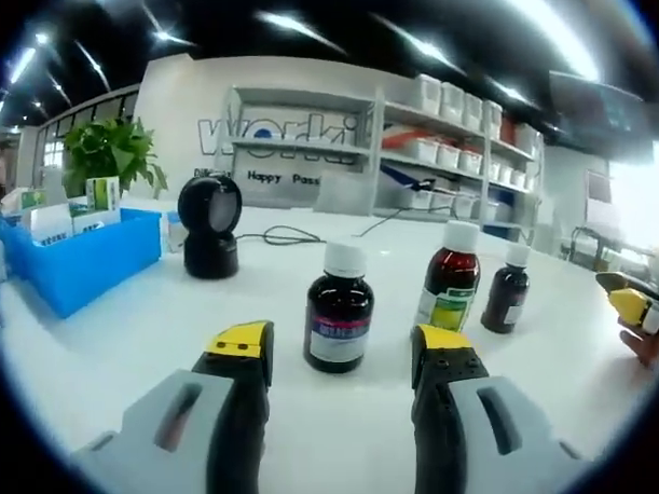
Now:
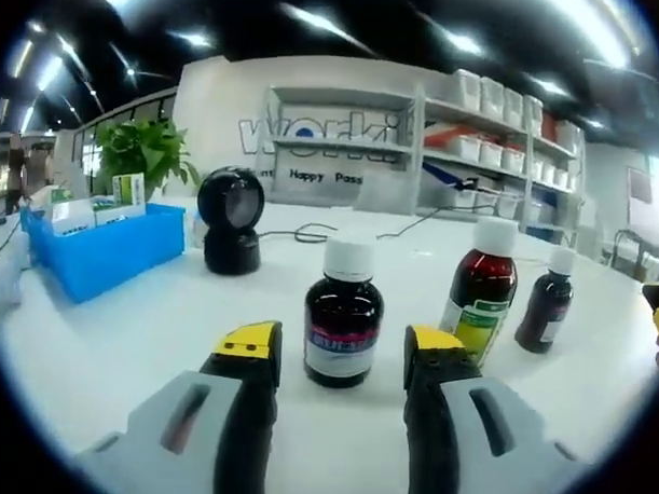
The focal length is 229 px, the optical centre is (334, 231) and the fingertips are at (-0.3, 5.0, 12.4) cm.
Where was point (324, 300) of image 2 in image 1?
[325, 294]
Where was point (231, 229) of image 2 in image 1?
[212, 233]
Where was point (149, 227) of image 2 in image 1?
[127, 233]
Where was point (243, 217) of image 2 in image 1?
[222, 221]
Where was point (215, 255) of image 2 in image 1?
[196, 259]
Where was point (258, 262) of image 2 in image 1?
[236, 266]
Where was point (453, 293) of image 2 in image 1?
[428, 284]
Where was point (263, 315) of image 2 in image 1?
[249, 316]
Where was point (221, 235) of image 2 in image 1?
[202, 240]
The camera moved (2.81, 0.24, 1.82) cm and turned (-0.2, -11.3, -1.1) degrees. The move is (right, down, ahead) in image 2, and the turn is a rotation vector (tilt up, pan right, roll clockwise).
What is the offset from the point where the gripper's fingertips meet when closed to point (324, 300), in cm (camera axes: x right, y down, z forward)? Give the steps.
Match in image 1: (325, 294)
Lens distortion: small
With the camera's turn undone = (325, 294) rotated by (0.2, 11.3, 1.1) degrees = (369, 294)
Parallax in x = 369 - 324 = 45 px
Pixels from centre = 369 - 334 = 35 px
Depth = (focal length · move right - pixels from centre · move ahead) / parallax = (229 · 2.81 - 35 · 1.82) / 45 = (643.49 - 63.7) / 45 = 579.79 / 45 = 12.9 cm
Right of the camera = (x - centre x) · depth / focal length = (324 - 334) · 12.9 / 229 = -0.6 cm
Down from the camera = (y - centre y) · depth / focal length = (300 - 231) · 12.9 / 229 = 3.9 cm
From the fingertips = (right, down, depth) - fingertips = (-0.6, 3.9, 12.9) - (-0.3, 5.0, 12.4) = (-0.3, -1.1, 0.5) cm
If I closed now, would that point be between the fingertips? maybe
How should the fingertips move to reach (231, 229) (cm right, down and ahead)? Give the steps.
Match in image 1: (212, 233)
Lens distortion: too large to triangulate
Estimated depth ≈ 26.4 cm
Right of the camera ≈ -12.8 cm
Down from the camera ≈ -0.3 cm
From the fingertips = (right, down, depth) - fingertips = (-12.8, -0.3, 26.4) - (-0.3, 5.0, 12.4) = (-12.5, -5.3, 14.0) cm
If I closed now, would that point be between the fingertips? no
